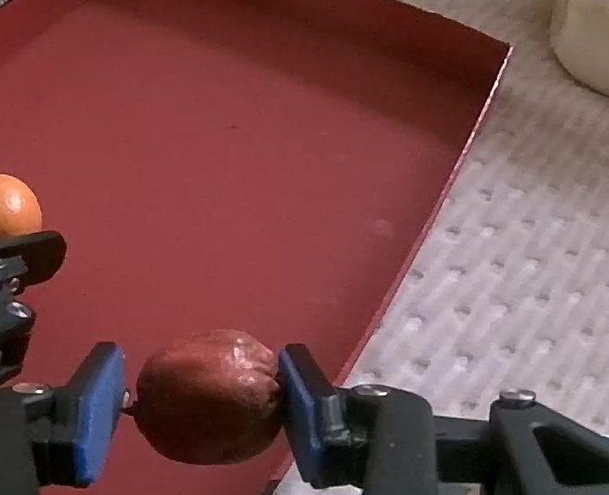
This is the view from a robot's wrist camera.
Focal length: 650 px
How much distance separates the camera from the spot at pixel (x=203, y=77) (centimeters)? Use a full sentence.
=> The spot at pixel (x=203, y=77) has a depth from the camera of 32.1cm.
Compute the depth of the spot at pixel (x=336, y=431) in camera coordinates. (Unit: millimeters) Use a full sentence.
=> In camera coordinates, the spot at pixel (x=336, y=431) has a depth of 104mm.
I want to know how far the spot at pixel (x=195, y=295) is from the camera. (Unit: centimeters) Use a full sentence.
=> The spot at pixel (x=195, y=295) appears at a camera distance of 25.1cm.
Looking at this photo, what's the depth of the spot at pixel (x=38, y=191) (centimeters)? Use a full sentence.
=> The camera sees the spot at pixel (x=38, y=191) at a depth of 27.3cm.
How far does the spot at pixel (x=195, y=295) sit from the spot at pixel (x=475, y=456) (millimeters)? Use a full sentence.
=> The estimated distance from the spot at pixel (x=195, y=295) to the spot at pixel (x=475, y=456) is 170mm.
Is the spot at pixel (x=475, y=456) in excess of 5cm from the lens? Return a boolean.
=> True
